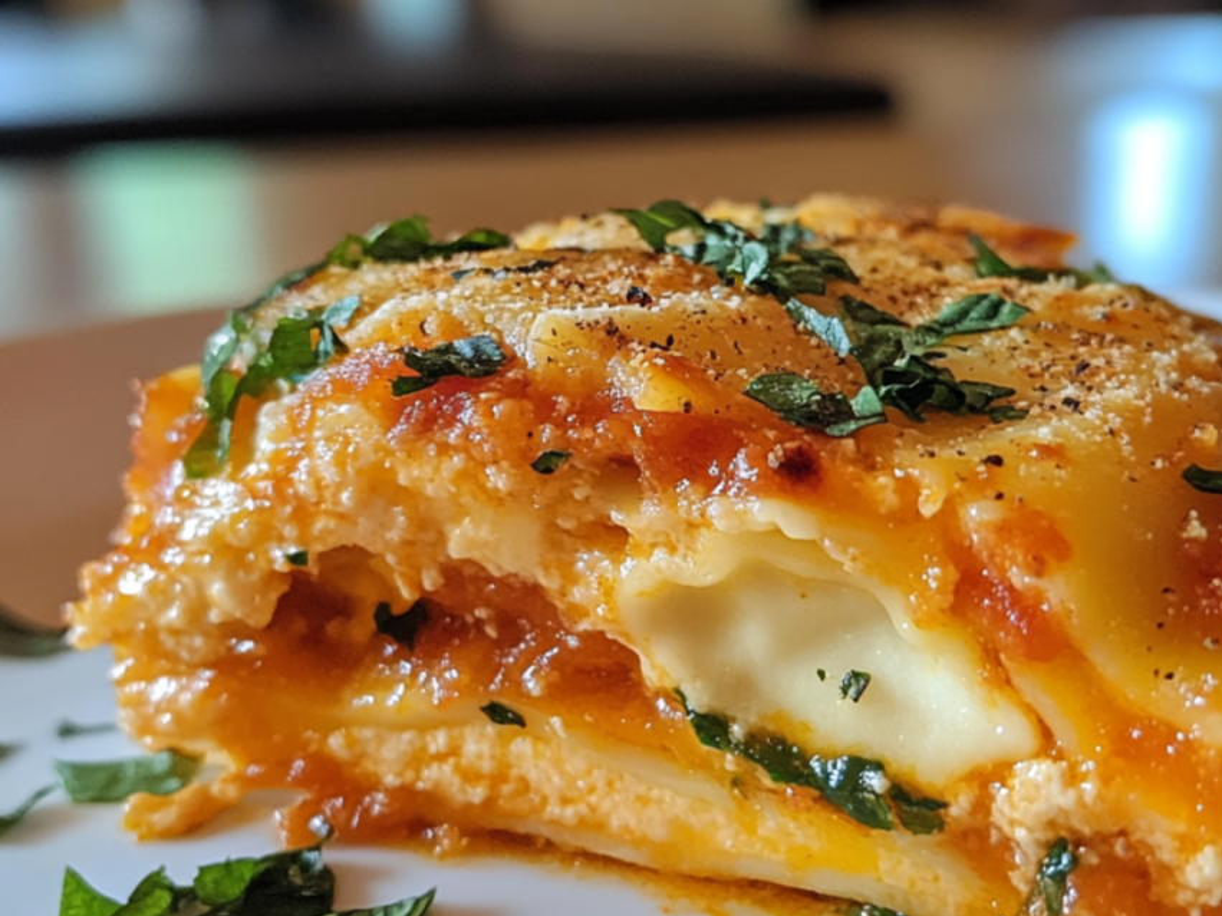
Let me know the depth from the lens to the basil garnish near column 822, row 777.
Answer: Approximately 16.1 centimetres
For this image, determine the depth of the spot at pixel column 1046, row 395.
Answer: Approximately 16.0 centimetres
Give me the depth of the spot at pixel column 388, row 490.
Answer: Approximately 16.6 centimetres
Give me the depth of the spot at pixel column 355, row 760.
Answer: Approximately 17.8 centimetres
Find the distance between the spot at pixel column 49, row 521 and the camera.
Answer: Approximately 22.9 centimetres
